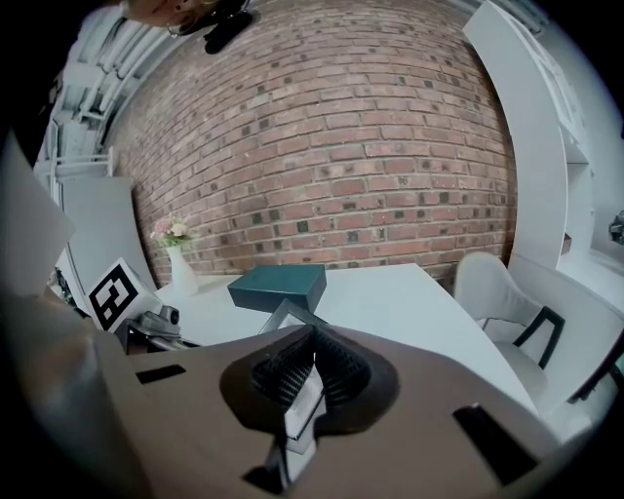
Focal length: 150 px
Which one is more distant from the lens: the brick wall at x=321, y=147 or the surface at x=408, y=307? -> The brick wall at x=321, y=147.
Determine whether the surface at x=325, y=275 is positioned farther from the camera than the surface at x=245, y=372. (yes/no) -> Yes.
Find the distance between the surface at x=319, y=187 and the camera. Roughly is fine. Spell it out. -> Forty-nine centimetres.
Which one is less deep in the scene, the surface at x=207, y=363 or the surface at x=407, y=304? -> The surface at x=207, y=363.
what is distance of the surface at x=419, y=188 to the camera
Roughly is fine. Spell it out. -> Forty-four centimetres.
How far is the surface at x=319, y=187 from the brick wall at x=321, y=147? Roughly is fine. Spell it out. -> Fourteen centimetres.
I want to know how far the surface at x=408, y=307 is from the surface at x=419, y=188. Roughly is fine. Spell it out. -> Forty-one centimetres.
